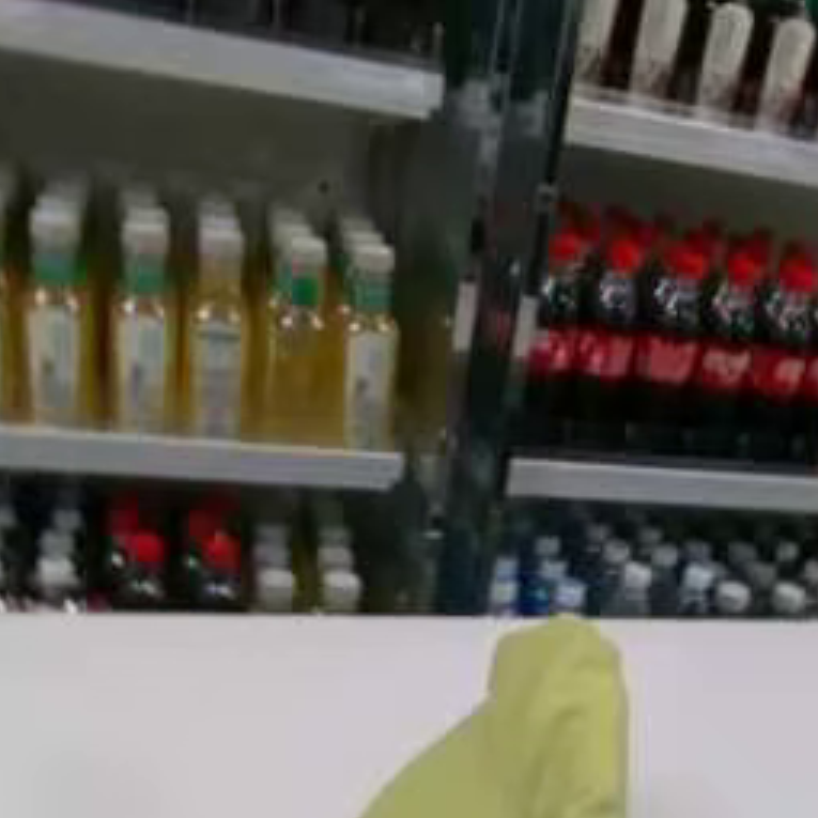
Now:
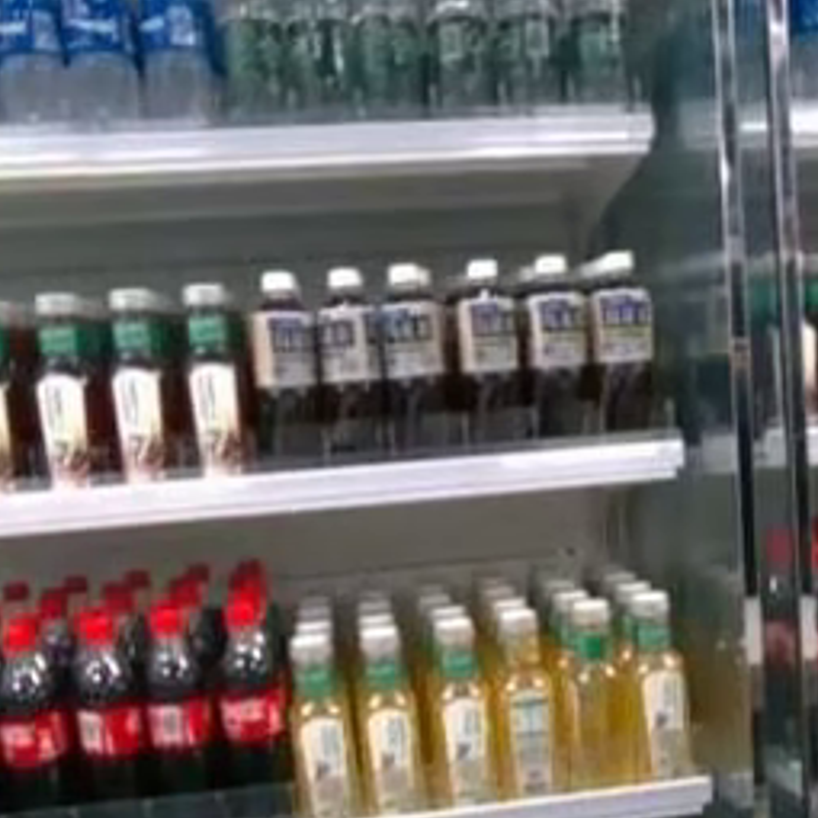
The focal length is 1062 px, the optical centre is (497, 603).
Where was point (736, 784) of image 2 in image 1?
[427, 467]
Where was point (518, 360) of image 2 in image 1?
out of view
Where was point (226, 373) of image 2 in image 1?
out of view
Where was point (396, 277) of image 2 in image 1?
out of view
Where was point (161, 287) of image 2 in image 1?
out of view
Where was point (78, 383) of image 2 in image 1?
out of view
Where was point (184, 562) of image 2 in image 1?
out of view
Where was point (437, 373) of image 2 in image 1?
out of view
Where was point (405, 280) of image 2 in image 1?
out of view
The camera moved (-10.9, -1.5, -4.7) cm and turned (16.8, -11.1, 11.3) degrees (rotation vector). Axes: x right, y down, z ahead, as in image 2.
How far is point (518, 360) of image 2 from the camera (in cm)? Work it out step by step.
Match in image 1: out of view, so can't triangulate
Estimated depth ≈ 110.6 cm
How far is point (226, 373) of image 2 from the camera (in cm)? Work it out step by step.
Match in image 1: out of view, so can't triangulate
Estimated depth ≈ 103.6 cm
